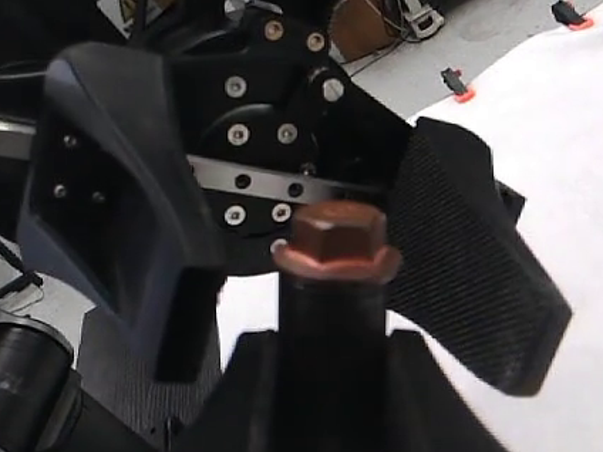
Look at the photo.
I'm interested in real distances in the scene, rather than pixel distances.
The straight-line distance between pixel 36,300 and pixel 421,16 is 170.1 centimeters.
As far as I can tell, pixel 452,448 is 8.3 centimeters from the camera.
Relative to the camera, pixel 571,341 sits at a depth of 43.3 centimeters.
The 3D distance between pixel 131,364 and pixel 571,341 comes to 39.1 centimeters.
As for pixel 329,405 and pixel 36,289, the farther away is pixel 36,289.
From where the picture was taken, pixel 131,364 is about 65.3 centimeters away.
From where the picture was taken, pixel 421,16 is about 244.9 centimeters away.
